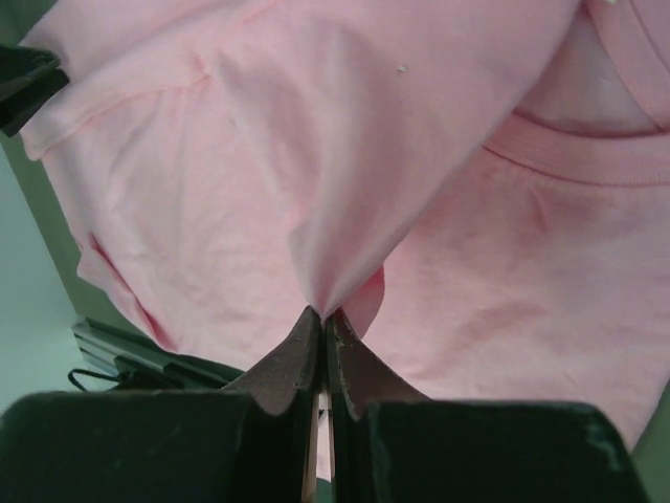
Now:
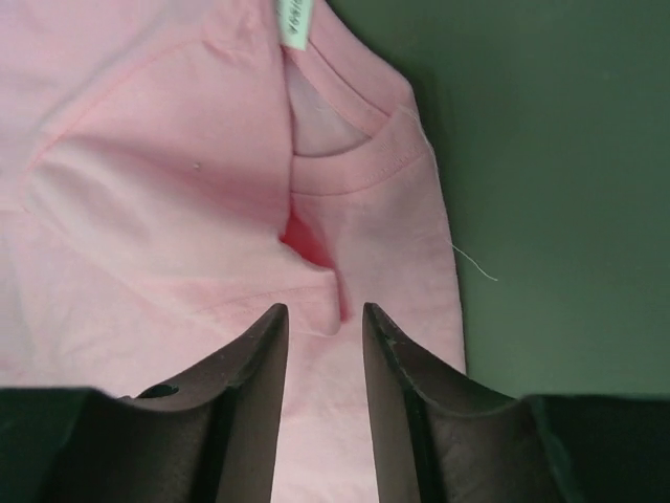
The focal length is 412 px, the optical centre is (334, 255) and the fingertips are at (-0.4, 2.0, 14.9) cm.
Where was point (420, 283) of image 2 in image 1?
[646, 304]
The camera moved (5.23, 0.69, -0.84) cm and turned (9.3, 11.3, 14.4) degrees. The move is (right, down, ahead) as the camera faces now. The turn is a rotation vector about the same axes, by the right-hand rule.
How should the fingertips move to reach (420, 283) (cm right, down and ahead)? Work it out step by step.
Same point in image 1: (646, 304)
Lens distortion: small
With the camera's turn undone = (646, 304) rotated by (-9.3, -11.3, -14.4) degrees = (548, 300)
Disparity in x = 548 - 420 = 128 px
Pixels from centre = 548 - 334 = 214 px
Depth = (focal length * move right - pixels from centre * move ahead) / disparity = (412 * 5.23 - 214 * (-0.84)) / 128 = (2154.76 - (-179.76)) / 128 = 2334.52 / 128 = 18.2 cm
Right of the camera = (x - centre x) * depth / focal length = (420 - 334) * 18.2 / 412 = 3.8 cm
Down from the camera = (y - centre y) * depth / focal length = (283 - 255) * 18.2 / 412 = 1.2 cm
From the fingertips = (right, down, depth) - fingertips = (3.8, 1.2, 18.2) - (-0.4, 2.0, 14.9) = (4.2, -0.8, 3.3) cm
Between the fingers? no
